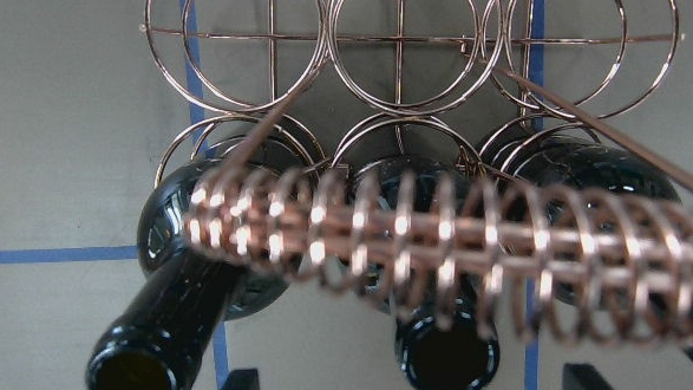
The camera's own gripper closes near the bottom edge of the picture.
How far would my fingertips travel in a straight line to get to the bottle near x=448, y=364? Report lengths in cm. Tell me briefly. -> I'd put it at 1.7 centimetres.
